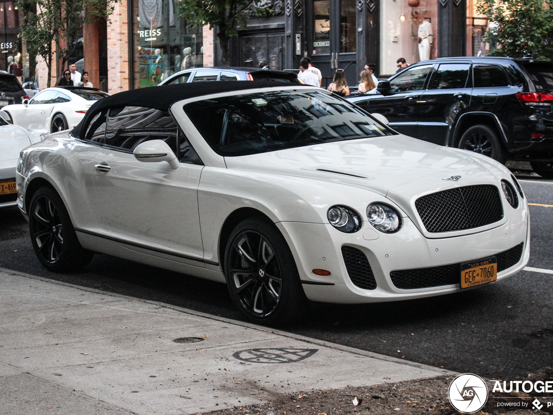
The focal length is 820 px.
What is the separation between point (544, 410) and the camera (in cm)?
349

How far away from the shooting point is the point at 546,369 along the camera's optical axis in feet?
13.2

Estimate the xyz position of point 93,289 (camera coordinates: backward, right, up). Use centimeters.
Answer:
(-644, -144, -64)

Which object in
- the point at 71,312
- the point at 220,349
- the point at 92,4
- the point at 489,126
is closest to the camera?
the point at 220,349

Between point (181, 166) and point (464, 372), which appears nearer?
point (464, 372)

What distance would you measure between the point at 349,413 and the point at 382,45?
20.5 meters

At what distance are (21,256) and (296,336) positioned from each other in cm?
424

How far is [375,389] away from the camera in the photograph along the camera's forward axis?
3.86 metres

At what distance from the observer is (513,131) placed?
40.8 ft

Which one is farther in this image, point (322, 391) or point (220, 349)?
point (220, 349)

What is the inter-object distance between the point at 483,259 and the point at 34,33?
26.1 metres

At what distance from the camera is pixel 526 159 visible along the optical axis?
12947 millimetres

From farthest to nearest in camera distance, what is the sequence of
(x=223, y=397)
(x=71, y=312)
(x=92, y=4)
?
(x=92, y=4), (x=71, y=312), (x=223, y=397)

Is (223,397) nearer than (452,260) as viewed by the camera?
Yes

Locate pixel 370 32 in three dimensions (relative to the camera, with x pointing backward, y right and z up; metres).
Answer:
(-23.05, 2.65, 4.93)

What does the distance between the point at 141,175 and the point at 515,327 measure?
2.93 meters

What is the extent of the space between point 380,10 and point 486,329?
1895 centimetres

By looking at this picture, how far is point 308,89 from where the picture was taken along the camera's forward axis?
22.5 feet

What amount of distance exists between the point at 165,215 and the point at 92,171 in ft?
3.38

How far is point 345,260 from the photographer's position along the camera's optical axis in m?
4.98

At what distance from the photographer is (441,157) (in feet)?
18.9

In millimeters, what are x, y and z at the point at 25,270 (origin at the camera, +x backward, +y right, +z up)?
(-7608, -2333, -580)

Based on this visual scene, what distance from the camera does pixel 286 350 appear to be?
15.1 ft
